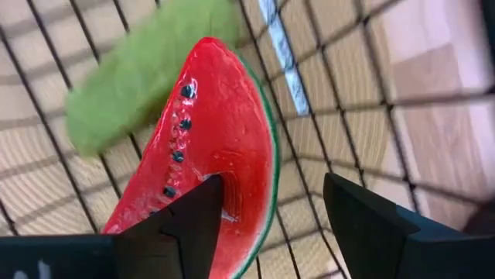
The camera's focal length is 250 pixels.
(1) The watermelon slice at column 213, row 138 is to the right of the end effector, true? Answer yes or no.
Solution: No
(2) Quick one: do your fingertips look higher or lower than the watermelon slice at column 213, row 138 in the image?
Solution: Lower
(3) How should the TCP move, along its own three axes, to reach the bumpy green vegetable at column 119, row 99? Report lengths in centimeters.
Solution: Left 8.0 cm / up 3.1 cm / forward 3.7 cm
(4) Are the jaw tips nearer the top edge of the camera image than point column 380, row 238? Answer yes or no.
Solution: Yes
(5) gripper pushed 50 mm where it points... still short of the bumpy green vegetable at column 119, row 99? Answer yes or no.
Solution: No
